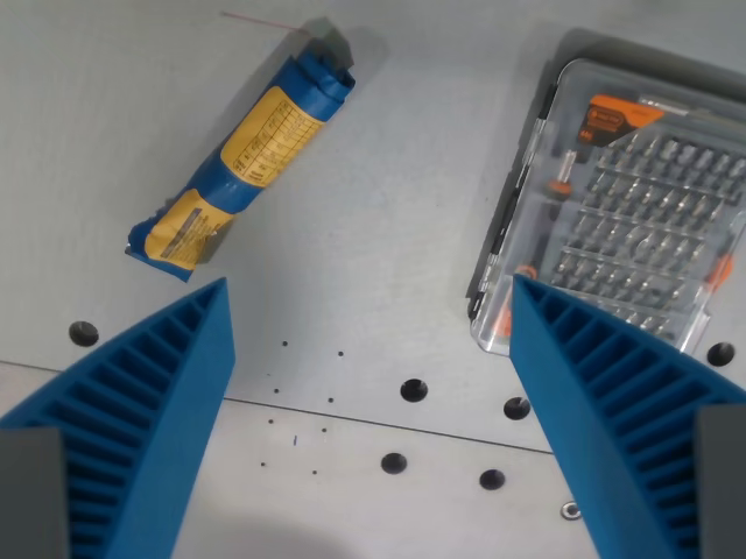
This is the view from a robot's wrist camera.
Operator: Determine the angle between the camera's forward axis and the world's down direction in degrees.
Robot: 26 deg.
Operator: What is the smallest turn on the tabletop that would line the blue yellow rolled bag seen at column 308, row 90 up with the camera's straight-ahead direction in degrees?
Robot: 43 deg.
